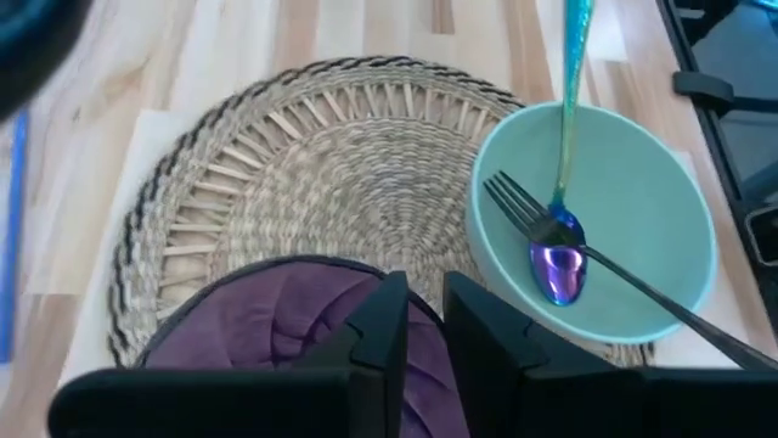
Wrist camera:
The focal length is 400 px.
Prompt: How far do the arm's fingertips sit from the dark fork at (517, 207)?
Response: Approximately 18.3 centimeters.

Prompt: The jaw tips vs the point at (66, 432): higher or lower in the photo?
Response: Higher.

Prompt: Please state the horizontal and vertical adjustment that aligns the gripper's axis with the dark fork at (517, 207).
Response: Right: 7.6 centimeters, then down: 2.8 centimeters.

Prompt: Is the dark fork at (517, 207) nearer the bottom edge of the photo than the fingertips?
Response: No.

